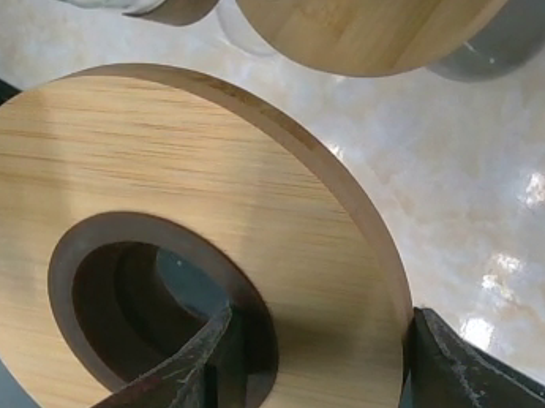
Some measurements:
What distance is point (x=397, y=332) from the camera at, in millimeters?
It's about 125 millimeters away.
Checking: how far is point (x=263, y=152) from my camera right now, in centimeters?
Point (x=263, y=152) sits about 12.1 centimeters away.
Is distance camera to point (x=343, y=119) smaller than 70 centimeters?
Yes
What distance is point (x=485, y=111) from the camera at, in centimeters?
It's 32.2 centimeters away.
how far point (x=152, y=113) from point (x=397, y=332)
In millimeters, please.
They're about 66 millimeters apart.
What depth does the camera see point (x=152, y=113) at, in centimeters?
Roughly 12.7 centimeters.
